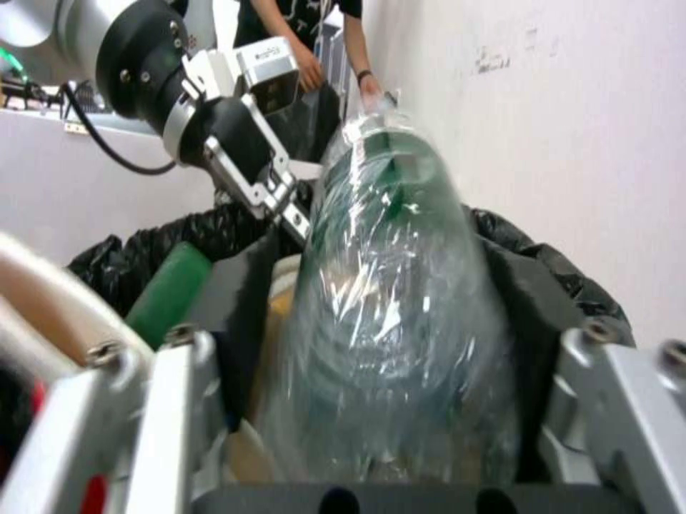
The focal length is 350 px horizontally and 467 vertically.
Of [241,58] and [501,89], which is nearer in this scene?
[241,58]

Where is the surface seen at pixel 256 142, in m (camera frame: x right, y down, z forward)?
(-0.062, -0.061, 0.244)

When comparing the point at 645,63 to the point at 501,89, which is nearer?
the point at 645,63

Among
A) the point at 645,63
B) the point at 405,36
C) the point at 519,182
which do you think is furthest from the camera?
the point at 405,36

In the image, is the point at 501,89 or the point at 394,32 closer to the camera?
the point at 501,89

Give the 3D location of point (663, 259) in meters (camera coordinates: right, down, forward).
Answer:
(0.432, 0.001, 0.469)

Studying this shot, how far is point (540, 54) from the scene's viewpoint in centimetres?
67.8

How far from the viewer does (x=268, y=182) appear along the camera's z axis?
24.4 cm

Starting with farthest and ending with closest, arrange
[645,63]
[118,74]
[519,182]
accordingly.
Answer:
[519,182] > [645,63] > [118,74]

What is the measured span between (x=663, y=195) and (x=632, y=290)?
0.106 meters

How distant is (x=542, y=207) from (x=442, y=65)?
1.701ft

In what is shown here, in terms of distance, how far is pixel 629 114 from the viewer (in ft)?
1.694

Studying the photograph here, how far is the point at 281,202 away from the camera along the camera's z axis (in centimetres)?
24.5

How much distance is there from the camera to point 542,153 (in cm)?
66.6

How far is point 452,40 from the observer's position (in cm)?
98.4

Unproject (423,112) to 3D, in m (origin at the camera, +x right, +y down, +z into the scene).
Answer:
(0.258, -0.359, 1.132)

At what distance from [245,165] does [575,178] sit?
592 mm

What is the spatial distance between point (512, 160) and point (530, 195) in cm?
8.2

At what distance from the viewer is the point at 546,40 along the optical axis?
0.668 meters

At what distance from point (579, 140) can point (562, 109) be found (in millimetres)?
61

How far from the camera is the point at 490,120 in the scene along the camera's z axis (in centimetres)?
81.5

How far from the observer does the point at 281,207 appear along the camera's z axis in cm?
24.5

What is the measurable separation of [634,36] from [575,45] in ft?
0.334
